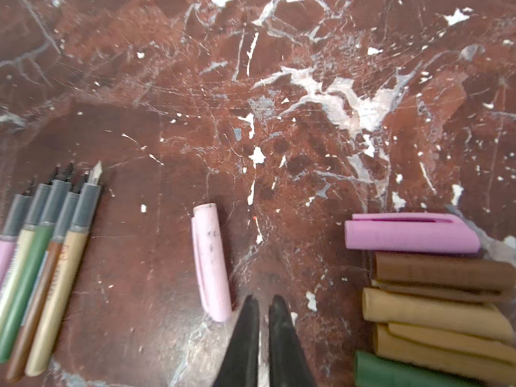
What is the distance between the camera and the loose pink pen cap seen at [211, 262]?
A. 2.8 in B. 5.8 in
B
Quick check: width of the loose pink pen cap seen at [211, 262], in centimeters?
1.7 cm
